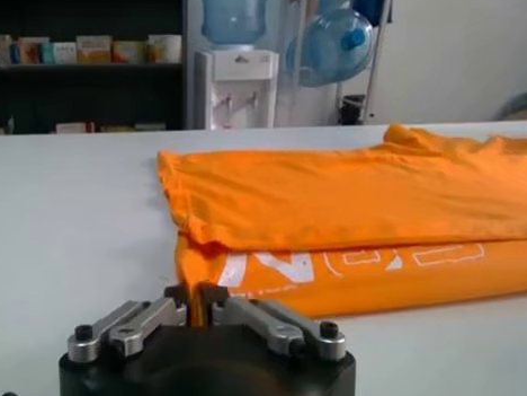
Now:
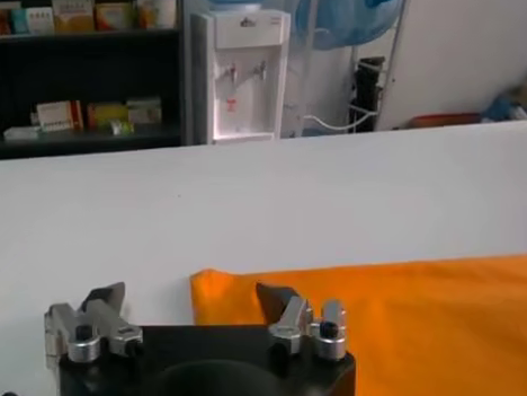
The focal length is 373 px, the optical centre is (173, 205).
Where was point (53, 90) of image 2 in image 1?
[71, 114]
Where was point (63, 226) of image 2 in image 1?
[85, 164]
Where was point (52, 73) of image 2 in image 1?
[71, 98]
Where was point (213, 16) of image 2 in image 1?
[212, 53]
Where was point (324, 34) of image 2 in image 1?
[308, 72]
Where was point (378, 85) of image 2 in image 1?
[360, 119]
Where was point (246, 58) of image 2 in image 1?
[240, 89]
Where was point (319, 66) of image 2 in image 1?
[306, 100]
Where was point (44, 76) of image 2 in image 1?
[64, 100]
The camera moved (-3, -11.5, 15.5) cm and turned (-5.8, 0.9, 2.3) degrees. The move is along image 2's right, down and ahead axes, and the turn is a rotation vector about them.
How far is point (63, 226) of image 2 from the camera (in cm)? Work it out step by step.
Match in image 1: (85, 164)
Lens distortion: small
With the camera's turn undone = (85, 164) rotated by (5.8, -0.9, -2.3) degrees = (75, 129)
Shift in y = 129 - 226 = -97 px
Pixels from centre = 129 - 205 = -76 px
Depth = (focal length * move down - pixels from centre * move ahead) / shift = (373 * (-11.5) - (-76) * 15.5) / (-97) = (-4289.5 - (-1178)) / (-97) = -3111.5 / (-97) = 32.1 cm
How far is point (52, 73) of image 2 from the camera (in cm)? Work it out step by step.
Match in image 1: (71, 98)
Lens distortion: small
With the camera's turn undone = (71, 98) rotated by (5.8, -0.9, -2.3) degrees = (56, 60)
Shift in y = 60 - 73 = -13 px
Pixels from centre = 60 - 205 = -145 px
Depth = (focal length * move down - pixels from centre * move ahead) / shift = (373 * (-11.5) - (-145) * 15.5) / (-13) = (-4289.5 - (-2247.5)) / (-13) = -2042 / (-13) = 157.1 cm
